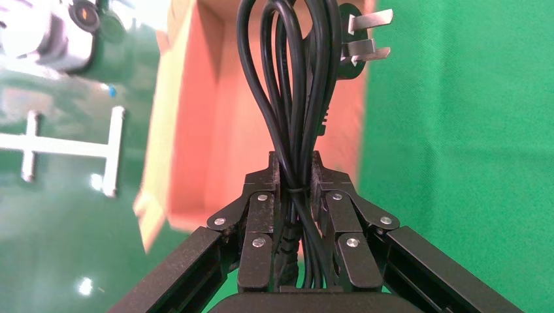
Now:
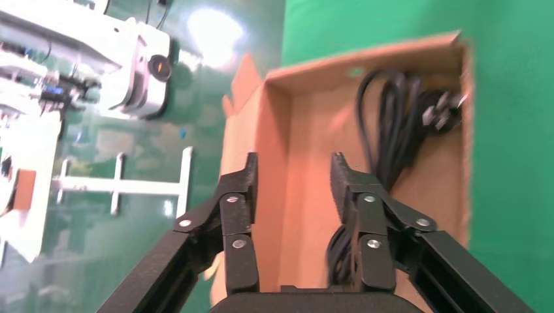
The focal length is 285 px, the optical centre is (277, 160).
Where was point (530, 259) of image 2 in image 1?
[391, 143]
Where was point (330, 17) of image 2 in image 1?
out of view
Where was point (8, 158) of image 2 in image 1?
out of view
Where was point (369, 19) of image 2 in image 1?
out of view
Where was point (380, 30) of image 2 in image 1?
out of view
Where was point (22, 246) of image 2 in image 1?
out of view
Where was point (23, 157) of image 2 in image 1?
out of view
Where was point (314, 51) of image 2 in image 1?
out of view
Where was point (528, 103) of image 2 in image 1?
[404, 16]
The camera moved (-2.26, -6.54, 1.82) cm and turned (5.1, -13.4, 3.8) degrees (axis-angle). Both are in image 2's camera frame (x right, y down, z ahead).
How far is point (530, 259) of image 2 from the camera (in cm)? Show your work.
In image 1: (391, 143)
Lens distortion: small
Without the rotation = (391, 143) rotated by (-5.1, 13.4, -3.8) degrees = (477, 157)
Shift in y = 157 − 259 = -102 px
Pixels from centre = 157 − 160 = -3 px
Depth = (focal length × move down − pixels from centre × move ahead) ÷ shift = (285 × (-6.54) − (-3) × 1.82) ÷ (-102) = (-1863.9 − (-5.46)) ÷ (-102) = -1858.44 ÷ (-102) = 18.2 cm
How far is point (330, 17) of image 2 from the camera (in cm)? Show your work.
In image 1: out of view, so can't triangulate
Depth ≈ 29.6 cm
